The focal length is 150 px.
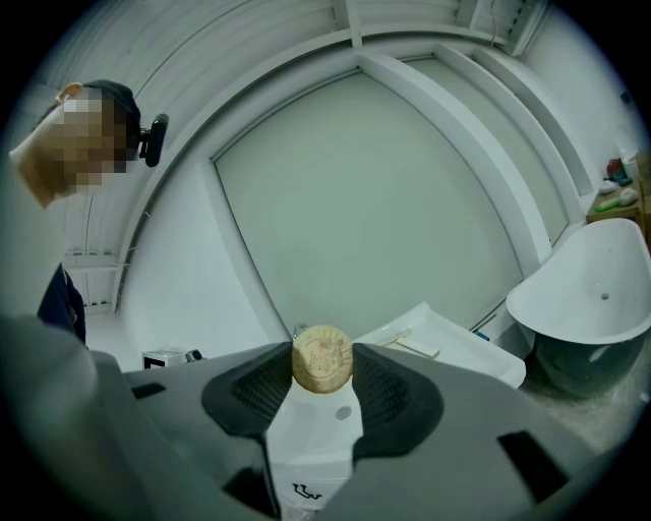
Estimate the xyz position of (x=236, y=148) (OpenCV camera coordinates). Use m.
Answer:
(-0.746, -0.944, 1.014)

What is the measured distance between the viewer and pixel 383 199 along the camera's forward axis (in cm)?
79.4

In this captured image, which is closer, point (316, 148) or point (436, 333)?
point (436, 333)

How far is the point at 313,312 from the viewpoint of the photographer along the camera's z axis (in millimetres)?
844

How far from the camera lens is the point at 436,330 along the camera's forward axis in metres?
0.459

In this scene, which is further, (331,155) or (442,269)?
(331,155)

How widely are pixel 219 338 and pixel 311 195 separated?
3.439 feet

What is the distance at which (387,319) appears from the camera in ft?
2.507

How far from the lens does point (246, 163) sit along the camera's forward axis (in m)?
0.981

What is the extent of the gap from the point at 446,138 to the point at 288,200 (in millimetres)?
1155

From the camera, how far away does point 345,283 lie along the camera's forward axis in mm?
819

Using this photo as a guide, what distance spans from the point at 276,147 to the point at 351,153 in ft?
1.807

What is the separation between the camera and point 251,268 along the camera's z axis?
0.905m

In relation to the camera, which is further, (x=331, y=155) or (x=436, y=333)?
(x=331, y=155)

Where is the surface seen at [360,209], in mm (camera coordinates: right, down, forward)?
(197, -285, 818)

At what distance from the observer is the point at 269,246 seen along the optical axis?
914 millimetres

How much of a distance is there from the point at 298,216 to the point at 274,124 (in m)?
0.862

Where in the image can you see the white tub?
(584, 296)
